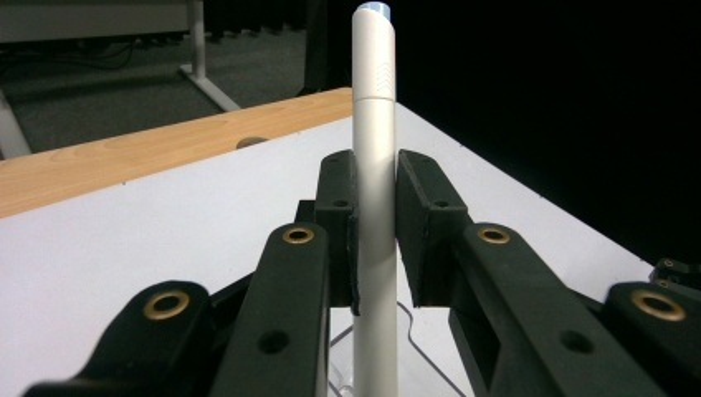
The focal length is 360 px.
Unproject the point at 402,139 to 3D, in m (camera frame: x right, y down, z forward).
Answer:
(0.072, -0.078, 0.483)

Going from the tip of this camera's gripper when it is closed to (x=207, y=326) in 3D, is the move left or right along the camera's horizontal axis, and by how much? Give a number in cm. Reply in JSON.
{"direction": "left", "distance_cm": 3.5}

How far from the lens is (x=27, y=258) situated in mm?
249

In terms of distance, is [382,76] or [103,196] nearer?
[382,76]

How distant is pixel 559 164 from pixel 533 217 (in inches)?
10.43

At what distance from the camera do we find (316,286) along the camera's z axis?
6.1 centimetres

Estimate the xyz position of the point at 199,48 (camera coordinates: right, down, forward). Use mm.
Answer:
(-671, -668, 1597)

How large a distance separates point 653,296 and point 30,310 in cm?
30.7

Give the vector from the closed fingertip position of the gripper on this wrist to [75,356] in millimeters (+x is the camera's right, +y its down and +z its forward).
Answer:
(-174, 88, 99)

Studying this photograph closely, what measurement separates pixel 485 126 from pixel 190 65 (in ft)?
5.286

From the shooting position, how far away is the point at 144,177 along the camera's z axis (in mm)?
328

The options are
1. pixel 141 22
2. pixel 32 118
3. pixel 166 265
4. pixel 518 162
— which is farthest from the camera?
pixel 141 22

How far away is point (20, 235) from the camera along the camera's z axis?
0.852 ft

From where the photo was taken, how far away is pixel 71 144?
124.7cm

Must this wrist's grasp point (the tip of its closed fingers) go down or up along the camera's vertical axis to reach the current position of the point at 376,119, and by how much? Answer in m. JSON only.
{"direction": "up", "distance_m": 0.027}

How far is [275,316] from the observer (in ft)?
0.180

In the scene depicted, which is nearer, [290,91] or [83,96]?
[83,96]

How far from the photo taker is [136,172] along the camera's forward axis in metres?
0.354

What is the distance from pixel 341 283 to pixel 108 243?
26.3 centimetres

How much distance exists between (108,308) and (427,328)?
0.228 m

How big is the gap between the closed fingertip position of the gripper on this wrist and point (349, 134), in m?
0.363

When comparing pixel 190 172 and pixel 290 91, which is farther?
pixel 290 91

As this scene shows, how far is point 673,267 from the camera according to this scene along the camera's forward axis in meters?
0.253

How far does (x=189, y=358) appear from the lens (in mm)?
53

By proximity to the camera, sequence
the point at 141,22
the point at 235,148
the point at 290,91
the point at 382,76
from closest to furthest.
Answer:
the point at 382,76 < the point at 235,148 < the point at 141,22 < the point at 290,91

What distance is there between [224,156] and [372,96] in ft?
1.042

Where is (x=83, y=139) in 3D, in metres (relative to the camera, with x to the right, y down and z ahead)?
(-0.955, -0.208, 1.277)
